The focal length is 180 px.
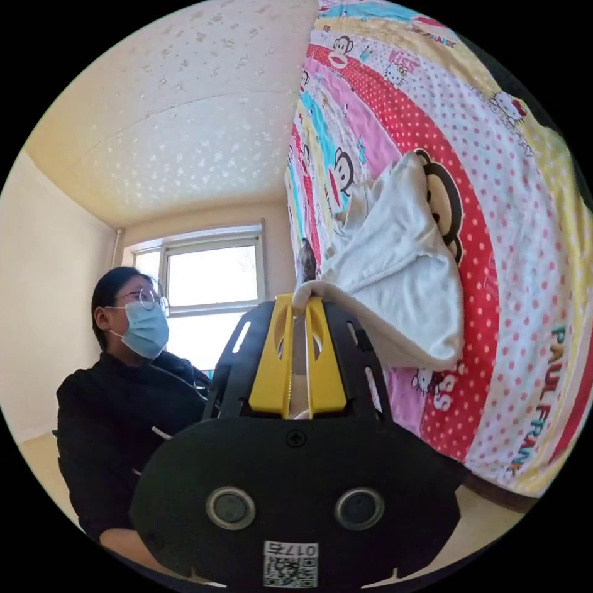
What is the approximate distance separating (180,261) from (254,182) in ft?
3.859

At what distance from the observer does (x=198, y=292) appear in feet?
5.573

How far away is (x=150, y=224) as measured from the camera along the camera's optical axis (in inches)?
58.27

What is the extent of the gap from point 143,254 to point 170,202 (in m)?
0.841

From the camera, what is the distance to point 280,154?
1.072m

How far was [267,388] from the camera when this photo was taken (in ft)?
0.208

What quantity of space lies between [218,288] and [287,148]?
4.674 ft

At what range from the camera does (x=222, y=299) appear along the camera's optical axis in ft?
5.635

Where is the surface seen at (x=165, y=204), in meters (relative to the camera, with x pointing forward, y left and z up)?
(1.328, 1.301, 0.931)

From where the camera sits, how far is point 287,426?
46 millimetres

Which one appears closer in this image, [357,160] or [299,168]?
[357,160]

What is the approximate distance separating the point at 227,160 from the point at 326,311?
1508mm

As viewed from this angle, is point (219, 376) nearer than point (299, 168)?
Yes

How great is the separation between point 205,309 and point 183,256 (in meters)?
0.684

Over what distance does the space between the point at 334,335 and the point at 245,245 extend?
189.4cm

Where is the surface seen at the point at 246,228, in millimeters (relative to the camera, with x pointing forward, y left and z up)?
(1679, 502, 690)

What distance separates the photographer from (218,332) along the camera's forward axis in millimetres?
1639

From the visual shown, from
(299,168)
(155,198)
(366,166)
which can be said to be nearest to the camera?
(366,166)

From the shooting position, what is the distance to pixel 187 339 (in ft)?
5.220

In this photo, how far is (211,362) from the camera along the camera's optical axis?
62.44 inches

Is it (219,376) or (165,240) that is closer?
(219,376)

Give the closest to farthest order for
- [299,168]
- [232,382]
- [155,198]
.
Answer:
[232,382] → [299,168] → [155,198]

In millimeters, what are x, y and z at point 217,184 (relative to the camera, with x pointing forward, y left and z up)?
(1289, 694, 990)
